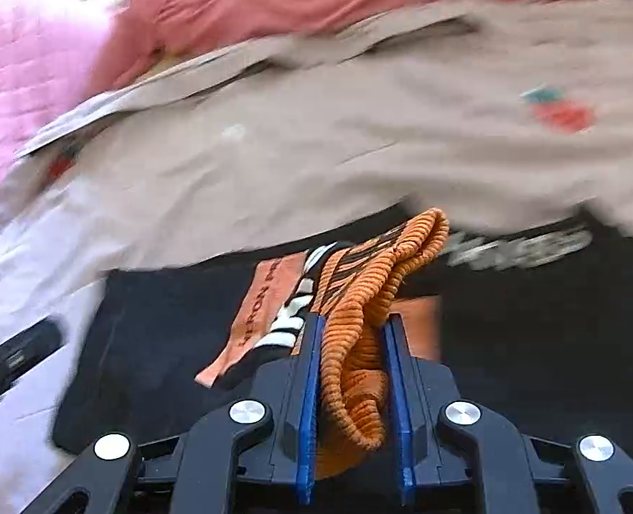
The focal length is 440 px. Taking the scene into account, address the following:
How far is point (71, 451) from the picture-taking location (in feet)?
0.839

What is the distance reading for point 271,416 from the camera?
79mm

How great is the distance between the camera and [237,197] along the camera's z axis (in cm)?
36.9

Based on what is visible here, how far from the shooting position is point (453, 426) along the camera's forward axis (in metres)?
0.073

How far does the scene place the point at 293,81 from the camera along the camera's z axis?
454 mm

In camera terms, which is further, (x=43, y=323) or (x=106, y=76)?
(x=106, y=76)

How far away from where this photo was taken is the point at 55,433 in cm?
26.7

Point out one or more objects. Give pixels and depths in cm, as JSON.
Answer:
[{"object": "black sweater", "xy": [610, 342], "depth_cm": 20.0}]

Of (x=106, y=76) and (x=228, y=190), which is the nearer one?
(x=228, y=190)

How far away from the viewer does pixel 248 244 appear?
0.337 metres

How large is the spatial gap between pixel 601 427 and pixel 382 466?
0.372ft

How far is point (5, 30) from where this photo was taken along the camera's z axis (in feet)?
1.712

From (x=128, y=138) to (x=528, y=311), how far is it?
44.9cm

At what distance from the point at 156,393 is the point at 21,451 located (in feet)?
0.543

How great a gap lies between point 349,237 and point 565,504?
0.244 m

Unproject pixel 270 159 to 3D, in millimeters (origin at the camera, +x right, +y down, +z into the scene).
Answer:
(-42, -86, 381)

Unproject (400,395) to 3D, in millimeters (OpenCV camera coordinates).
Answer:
(17, 28, 85)

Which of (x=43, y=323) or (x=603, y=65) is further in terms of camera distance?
(x=603, y=65)
